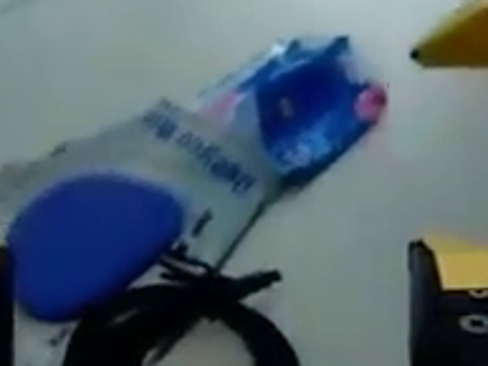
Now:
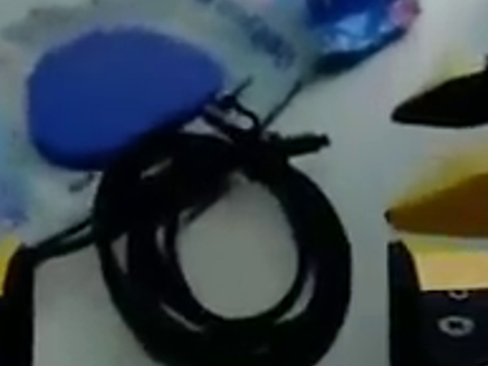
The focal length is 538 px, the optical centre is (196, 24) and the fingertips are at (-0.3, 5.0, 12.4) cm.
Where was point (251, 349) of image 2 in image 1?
out of view
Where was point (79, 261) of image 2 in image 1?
out of view
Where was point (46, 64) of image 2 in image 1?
[20, 223]
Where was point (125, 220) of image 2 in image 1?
out of view
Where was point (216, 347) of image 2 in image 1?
out of view
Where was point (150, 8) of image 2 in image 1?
[113, 150]
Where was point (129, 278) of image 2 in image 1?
out of view
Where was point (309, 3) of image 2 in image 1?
[264, 126]
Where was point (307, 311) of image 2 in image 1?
out of view
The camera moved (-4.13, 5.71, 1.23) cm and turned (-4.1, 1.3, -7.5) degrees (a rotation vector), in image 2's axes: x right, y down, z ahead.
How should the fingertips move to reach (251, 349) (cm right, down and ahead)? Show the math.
Match in image 1: out of view, so can't triangulate
Depth by eye ~ 16.9 cm
Right of the camera ~ 2.0 cm
Down from the camera ~ 11.9 cm
Offset = (right, down, depth) - fingertips = (2.0, 11.9, 16.9) - (-0.3, 5.0, 12.4) = (2.3, 6.9, 4.5) cm
Between the fingers? no
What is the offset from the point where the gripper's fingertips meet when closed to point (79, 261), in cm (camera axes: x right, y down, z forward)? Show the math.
Match in image 1: out of view, so can't triangulate
Depth by eye ~ 19.5 cm
Right of the camera ~ -4.7 cm
Down from the camera ~ 9.4 cm
Offset = (right, down, depth) - fingertips = (-4.7, 9.4, 19.5) - (-0.3, 5.0, 12.4) = (-4.4, 4.4, 7.1) cm
Between the fingers? no
